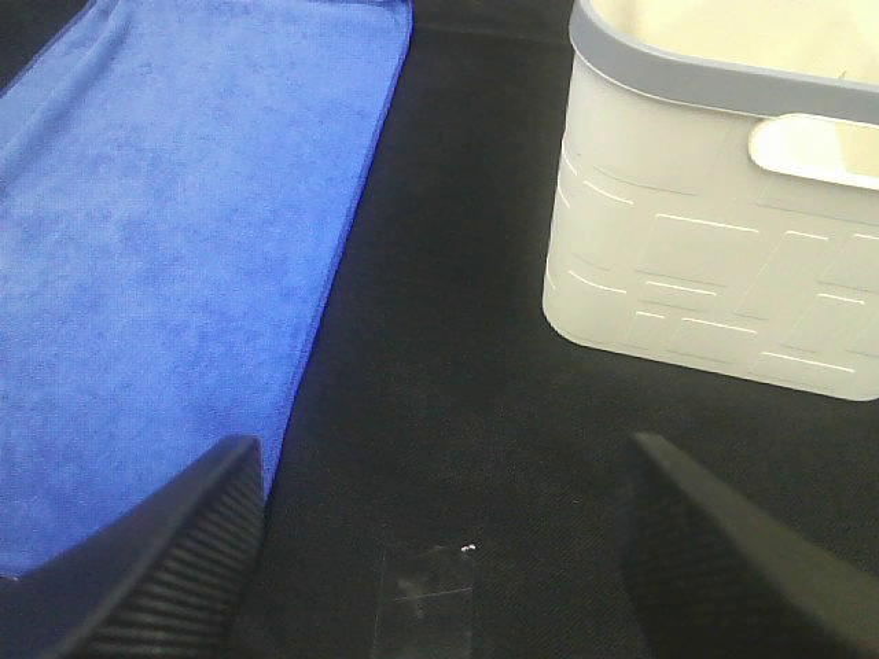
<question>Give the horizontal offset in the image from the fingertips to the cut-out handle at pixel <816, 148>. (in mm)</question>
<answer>For the cut-out handle at pixel <816, 148>: 152 mm right.</answer>
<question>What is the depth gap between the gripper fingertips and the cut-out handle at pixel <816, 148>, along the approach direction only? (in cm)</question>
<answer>17.3 cm in the pointing direction.</answer>
